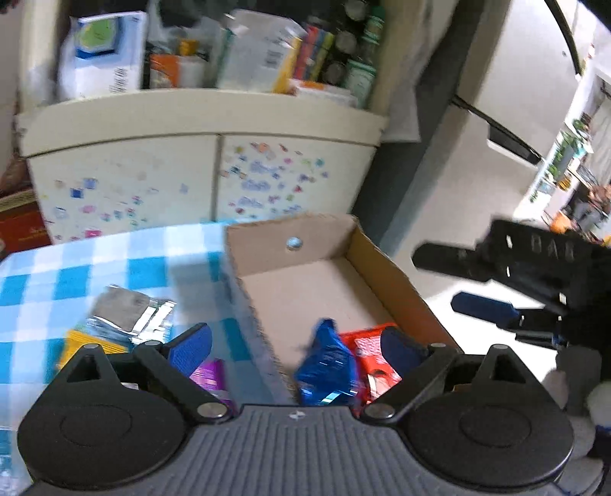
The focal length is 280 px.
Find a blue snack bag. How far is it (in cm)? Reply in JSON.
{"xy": [328, 366], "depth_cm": 20.5}
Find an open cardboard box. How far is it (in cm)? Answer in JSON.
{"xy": [386, 263], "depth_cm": 35.9}
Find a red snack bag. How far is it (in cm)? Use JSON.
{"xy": [370, 351], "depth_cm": 26.4}
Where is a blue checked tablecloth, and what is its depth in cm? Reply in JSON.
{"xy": [76, 267], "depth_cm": 29.8}
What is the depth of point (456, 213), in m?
0.52
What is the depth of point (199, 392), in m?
0.07
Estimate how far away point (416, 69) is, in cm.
36.9
